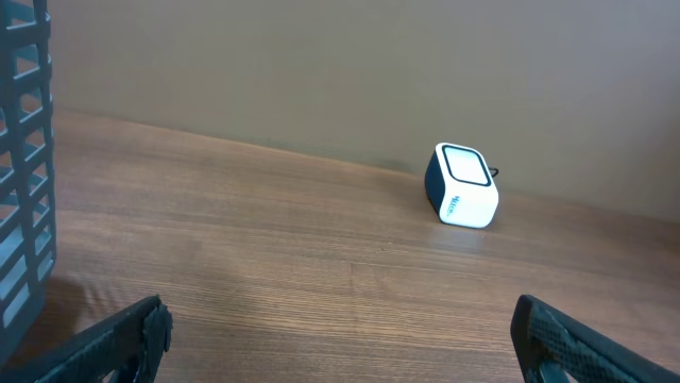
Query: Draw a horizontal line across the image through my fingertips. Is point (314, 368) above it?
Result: no
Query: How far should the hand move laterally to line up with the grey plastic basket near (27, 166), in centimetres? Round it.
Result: left 17
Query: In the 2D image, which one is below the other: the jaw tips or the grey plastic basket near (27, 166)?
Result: the jaw tips
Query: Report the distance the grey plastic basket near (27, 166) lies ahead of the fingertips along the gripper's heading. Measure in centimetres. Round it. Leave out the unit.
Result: 11
